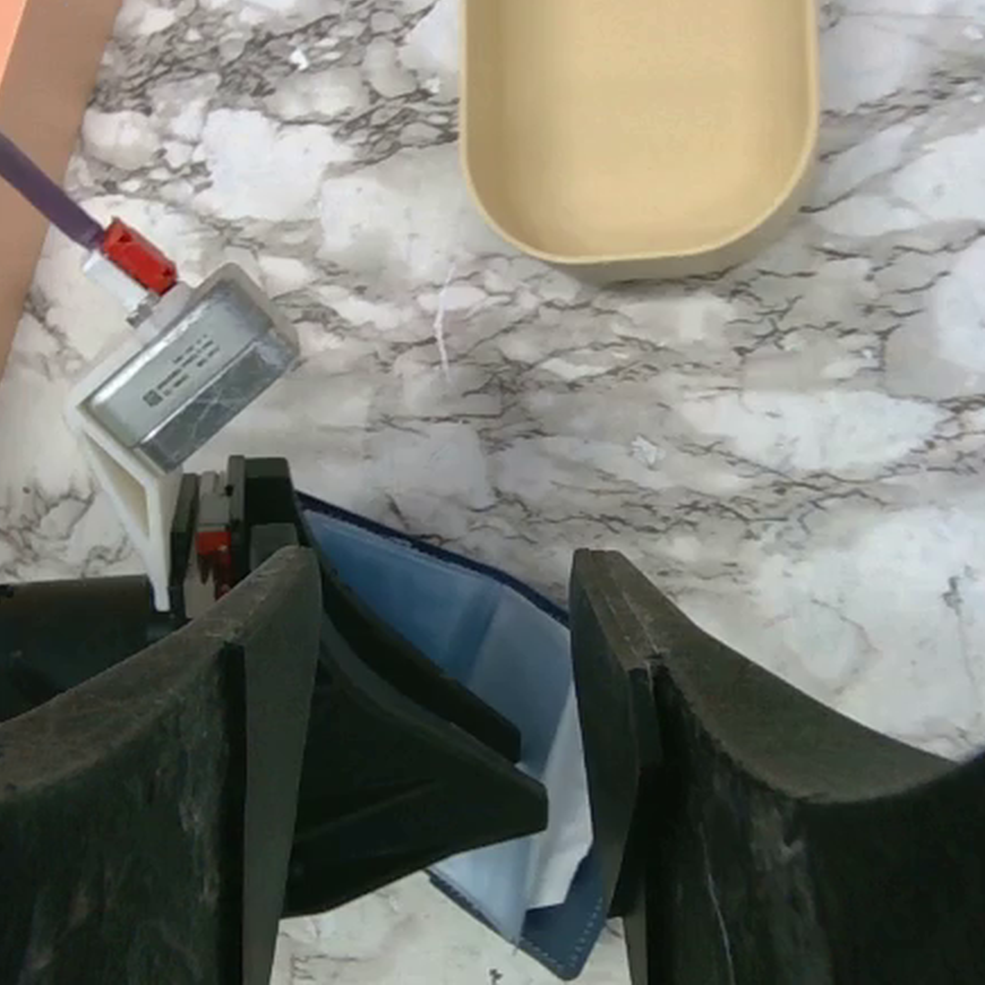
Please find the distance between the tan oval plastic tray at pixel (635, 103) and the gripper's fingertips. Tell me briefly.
The gap is 21.8 cm.

